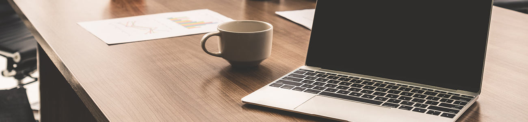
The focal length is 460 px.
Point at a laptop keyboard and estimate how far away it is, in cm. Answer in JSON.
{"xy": [375, 93], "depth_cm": 58.7}
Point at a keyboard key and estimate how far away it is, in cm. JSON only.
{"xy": [351, 98], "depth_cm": 57.2}
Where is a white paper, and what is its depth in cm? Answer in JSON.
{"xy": [155, 26], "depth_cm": 97.3}
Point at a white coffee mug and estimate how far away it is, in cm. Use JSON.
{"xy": [242, 42], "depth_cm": 67.4}
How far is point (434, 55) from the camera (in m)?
0.617
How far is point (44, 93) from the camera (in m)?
1.263
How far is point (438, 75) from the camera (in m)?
0.607
